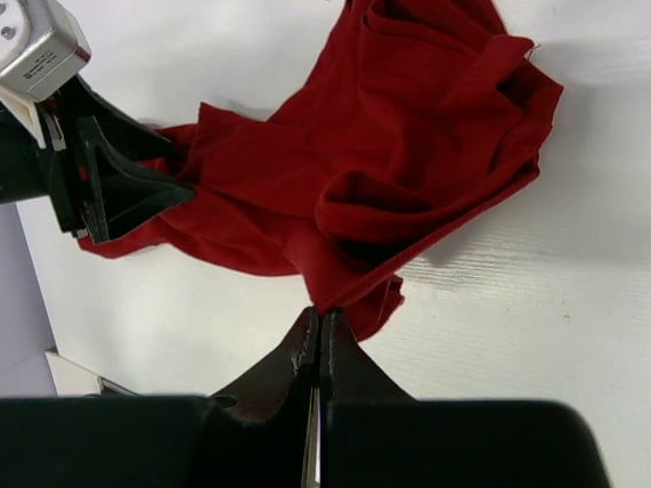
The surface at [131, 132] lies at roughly 36 cm from the camera.
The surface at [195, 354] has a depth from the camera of 54 cm.
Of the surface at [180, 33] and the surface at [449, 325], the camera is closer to the surface at [449, 325].
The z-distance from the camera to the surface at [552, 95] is 24 cm.
